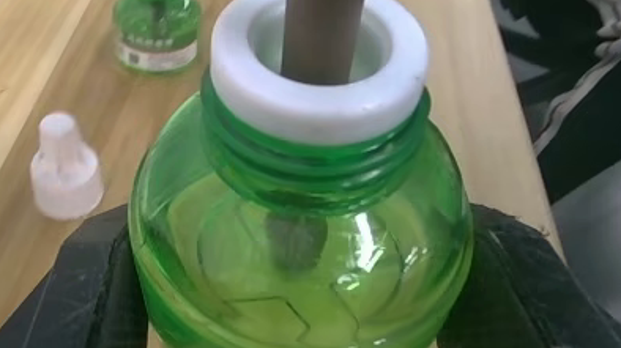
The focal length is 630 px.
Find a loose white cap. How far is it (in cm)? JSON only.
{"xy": [65, 169], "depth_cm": 22.9}
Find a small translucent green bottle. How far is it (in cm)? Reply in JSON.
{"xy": [301, 260], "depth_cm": 6.9}
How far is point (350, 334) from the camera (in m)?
0.071
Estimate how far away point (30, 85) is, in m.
0.299
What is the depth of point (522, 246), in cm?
7.6
